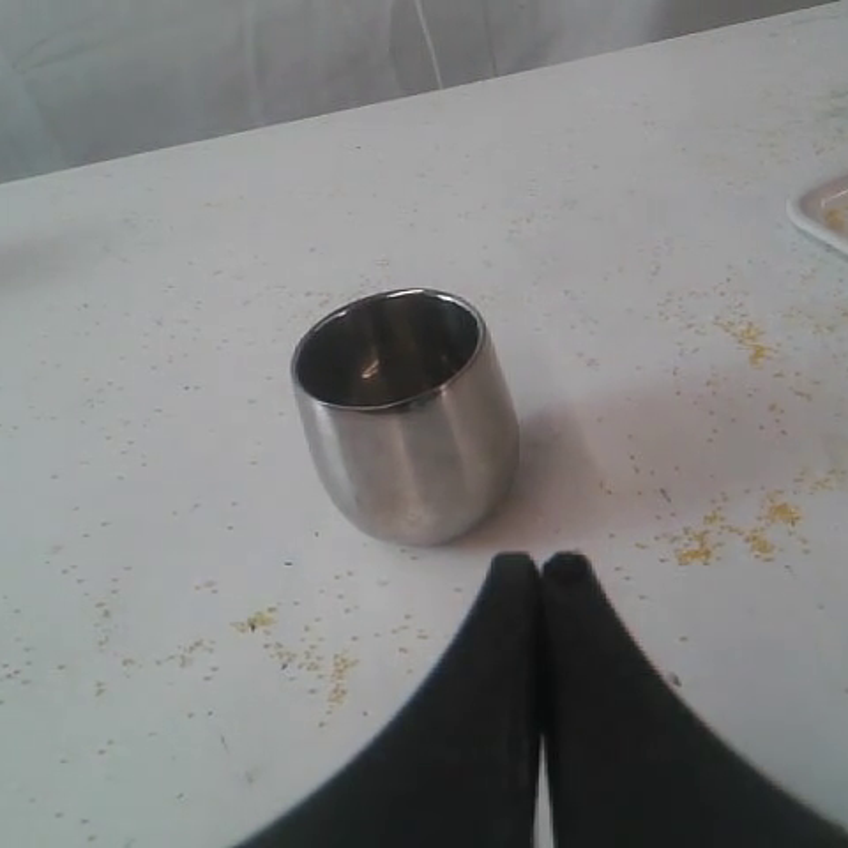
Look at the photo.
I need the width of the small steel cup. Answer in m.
roughly 0.069 m
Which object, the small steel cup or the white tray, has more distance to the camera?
the white tray
